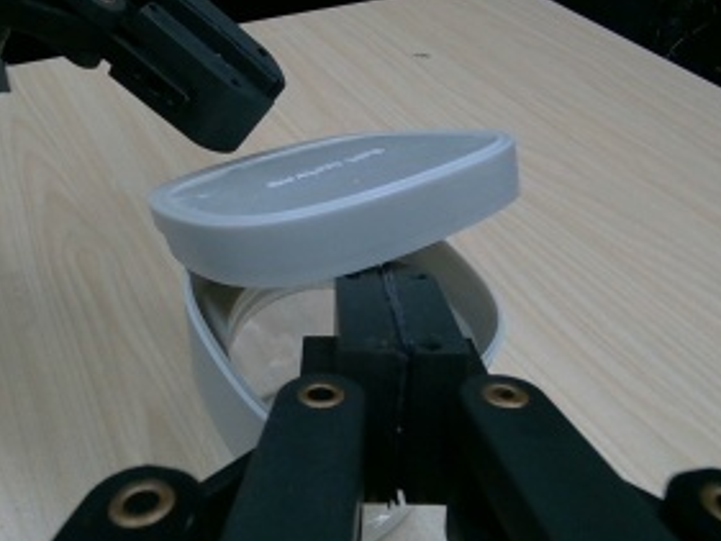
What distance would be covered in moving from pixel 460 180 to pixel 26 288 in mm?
236

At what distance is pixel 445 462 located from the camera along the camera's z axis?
3.12 inches

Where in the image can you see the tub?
[219, 375]

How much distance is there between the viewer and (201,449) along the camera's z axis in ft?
0.708

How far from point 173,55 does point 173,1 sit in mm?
31

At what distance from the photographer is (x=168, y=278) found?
0.890 feet

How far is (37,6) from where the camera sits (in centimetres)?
12.1

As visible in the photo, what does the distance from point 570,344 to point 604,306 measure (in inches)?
1.43

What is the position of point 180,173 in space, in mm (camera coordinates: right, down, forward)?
(-107, -58, 327)

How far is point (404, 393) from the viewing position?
0.260 ft

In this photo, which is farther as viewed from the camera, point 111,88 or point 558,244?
point 111,88

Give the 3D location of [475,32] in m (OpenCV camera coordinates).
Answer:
(0.105, -0.218, 0.515)

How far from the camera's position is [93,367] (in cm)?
23.3

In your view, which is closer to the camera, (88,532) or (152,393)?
(88,532)

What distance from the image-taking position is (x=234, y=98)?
14.2cm

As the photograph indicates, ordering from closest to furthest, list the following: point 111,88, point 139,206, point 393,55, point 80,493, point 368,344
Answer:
point 368,344
point 80,493
point 139,206
point 111,88
point 393,55

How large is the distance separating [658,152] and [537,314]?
205mm

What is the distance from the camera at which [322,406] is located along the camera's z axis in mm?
69
